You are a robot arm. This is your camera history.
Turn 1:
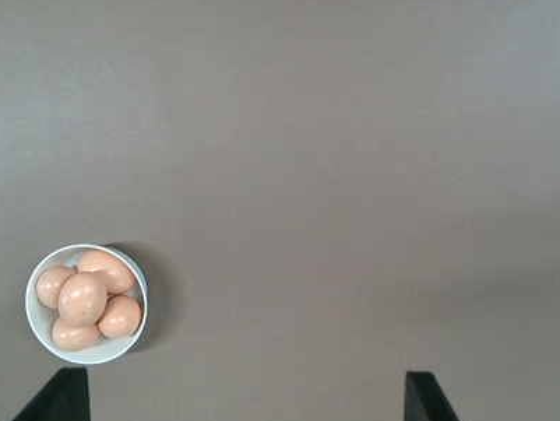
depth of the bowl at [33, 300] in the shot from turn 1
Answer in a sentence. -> The bowl at [33, 300] in the shot from turn 1 is at a depth of 534 mm.
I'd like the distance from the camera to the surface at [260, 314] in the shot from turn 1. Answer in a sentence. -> The depth of the surface at [260, 314] in the shot from turn 1 is 574 mm.
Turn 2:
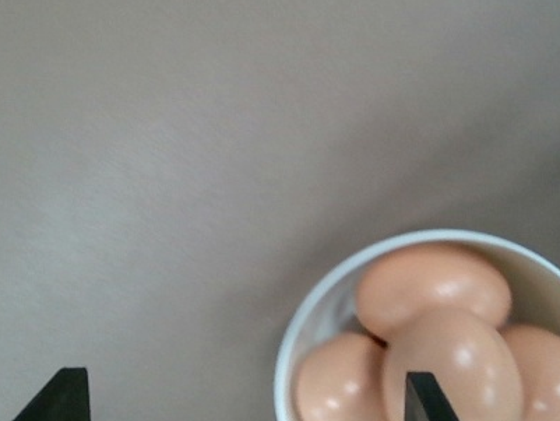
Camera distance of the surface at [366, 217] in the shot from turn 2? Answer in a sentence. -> From where the picture was taken, the surface at [366, 217] in the shot from turn 2 is about 233 mm away.
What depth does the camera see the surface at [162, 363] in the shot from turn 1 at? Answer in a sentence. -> Relative to the camera, the surface at [162, 363] in the shot from turn 1 sits at a depth of 584 mm.
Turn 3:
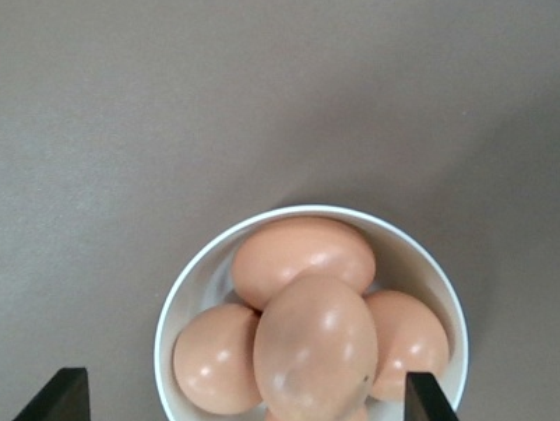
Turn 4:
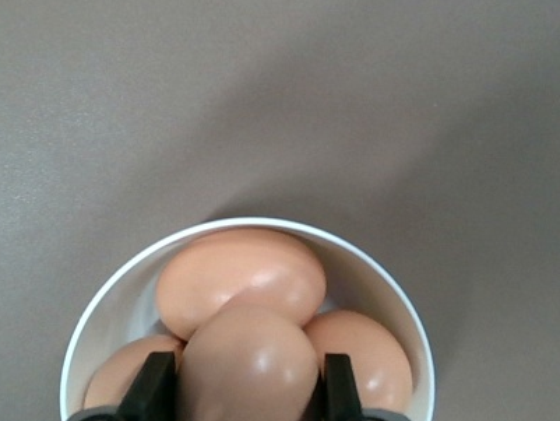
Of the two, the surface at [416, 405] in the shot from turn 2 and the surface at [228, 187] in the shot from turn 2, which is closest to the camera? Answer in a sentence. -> Of the surface at [416, 405] in the shot from turn 2 and the surface at [228, 187] in the shot from turn 2, the lower depth value goes to the surface at [416, 405] in the shot from turn 2.
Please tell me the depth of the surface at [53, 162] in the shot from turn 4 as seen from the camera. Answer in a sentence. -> The surface at [53, 162] in the shot from turn 4 sits 203 mm from the camera.
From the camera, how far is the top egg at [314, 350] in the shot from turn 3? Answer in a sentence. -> The camera's distance to the top egg at [314, 350] in the shot from turn 3 comes out to 177 mm.
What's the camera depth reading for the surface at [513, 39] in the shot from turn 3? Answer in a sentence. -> The range from the camera to the surface at [513, 39] in the shot from turn 3 is 234 mm.
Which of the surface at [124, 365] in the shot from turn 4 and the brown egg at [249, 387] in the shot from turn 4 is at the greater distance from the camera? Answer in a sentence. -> Ranking the surface at [124, 365] in the shot from turn 4 and the brown egg at [249, 387] in the shot from turn 4 by depth, the farther comes out as the surface at [124, 365] in the shot from turn 4.
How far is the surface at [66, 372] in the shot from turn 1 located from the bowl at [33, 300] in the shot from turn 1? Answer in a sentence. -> The 3D distance between the surface at [66, 372] in the shot from turn 1 and the bowl at [33, 300] in the shot from turn 1 comes to 432 mm.
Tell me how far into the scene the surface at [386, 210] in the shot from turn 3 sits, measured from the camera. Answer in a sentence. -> The photo places the surface at [386, 210] in the shot from turn 3 at a depth of 245 mm.
